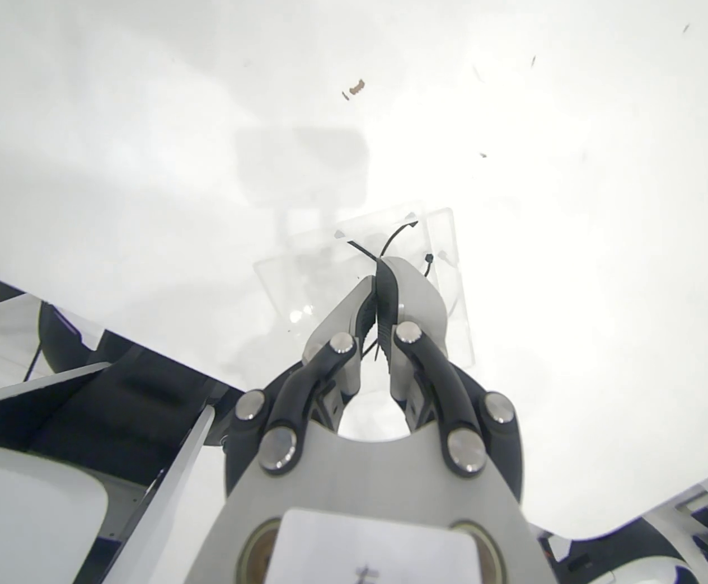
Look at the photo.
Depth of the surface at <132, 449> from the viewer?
45 centimeters.
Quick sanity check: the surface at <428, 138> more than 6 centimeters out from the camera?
Yes.
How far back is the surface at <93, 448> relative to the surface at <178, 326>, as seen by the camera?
I'd say 25 centimeters.
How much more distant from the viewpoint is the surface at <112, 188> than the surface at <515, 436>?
I'd say 8 centimeters.
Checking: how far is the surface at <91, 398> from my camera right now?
Depth: 44 centimeters.
